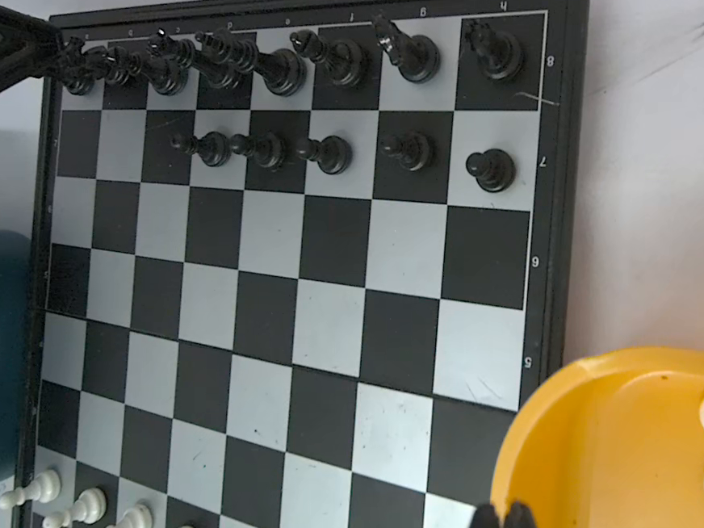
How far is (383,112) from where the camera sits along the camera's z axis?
231 mm

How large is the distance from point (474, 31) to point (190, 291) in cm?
18.8

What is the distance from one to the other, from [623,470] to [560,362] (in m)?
0.047

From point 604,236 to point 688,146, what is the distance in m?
0.045

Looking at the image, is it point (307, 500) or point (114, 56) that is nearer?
point (307, 500)

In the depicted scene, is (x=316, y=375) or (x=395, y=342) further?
(x=316, y=375)

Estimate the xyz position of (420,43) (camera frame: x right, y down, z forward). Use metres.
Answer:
(0.027, -0.082, 0.210)

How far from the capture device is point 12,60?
300mm

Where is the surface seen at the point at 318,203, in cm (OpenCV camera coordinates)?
(-1.2, -2.6, 25.2)

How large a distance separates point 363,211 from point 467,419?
0.091m

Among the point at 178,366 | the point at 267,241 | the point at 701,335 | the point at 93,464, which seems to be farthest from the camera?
the point at 93,464

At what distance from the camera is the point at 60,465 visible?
14.19 inches

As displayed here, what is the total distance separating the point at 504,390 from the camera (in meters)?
0.202

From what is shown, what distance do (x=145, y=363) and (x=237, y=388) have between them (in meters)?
0.063

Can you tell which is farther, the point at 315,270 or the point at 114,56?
the point at 114,56

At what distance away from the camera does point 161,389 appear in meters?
0.311

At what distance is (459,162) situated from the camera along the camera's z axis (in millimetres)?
210

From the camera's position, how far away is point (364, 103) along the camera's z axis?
0.775 ft

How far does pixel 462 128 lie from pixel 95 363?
9.44 inches

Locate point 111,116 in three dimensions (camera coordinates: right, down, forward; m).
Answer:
(-0.122, -0.076, 0.332)

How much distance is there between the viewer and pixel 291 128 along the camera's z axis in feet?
0.851

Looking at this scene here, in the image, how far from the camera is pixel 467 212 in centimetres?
20.9

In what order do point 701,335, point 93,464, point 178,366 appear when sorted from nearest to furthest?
point 701,335 → point 178,366 → point 93,464
